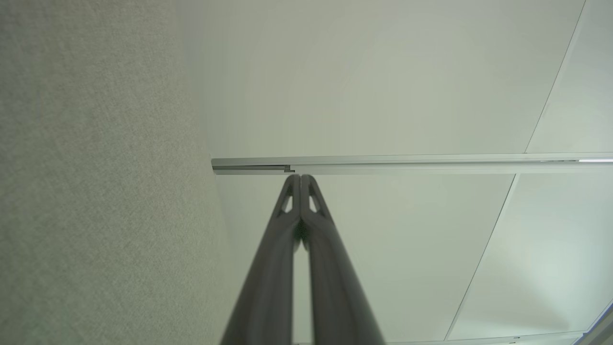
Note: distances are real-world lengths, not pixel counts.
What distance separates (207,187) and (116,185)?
177 millimetres

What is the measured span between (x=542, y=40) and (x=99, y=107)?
89.9cm

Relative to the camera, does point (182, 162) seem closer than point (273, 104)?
Yes

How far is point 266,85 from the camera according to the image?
24.80 inches

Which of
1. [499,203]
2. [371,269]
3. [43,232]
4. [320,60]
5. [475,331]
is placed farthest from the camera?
[475,331]

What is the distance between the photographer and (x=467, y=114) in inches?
25.94

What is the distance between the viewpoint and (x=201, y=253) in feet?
1.093

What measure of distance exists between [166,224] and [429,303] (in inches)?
45.99

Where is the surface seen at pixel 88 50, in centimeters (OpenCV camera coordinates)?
(-16.0, -8.6, 16.4)

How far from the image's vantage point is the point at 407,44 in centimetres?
58.3

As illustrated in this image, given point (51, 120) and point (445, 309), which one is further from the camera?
point (445, 309)

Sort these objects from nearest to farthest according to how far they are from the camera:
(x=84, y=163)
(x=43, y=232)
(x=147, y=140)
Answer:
1. (x=43, y=232)
2. (x=84, y=163)
3. (x=147, y=140)

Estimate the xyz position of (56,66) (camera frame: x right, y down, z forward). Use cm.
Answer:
(-16.0, -6.4, 14.1)

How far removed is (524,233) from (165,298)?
106.7 centimetres

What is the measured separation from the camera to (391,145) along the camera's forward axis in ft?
2.319

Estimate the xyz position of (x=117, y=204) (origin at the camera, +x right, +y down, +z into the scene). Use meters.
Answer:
(-0.156, 0.031, 0.190)

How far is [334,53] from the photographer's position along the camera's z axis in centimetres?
59.6

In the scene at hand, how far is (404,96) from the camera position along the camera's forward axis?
0.641 m

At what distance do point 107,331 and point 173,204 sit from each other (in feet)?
0.418

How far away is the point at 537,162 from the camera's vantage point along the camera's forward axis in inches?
27.37

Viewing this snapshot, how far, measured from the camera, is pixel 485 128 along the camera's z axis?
0.676 m

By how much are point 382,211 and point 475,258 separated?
432 millimetres

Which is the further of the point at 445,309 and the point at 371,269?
the point at 445,309
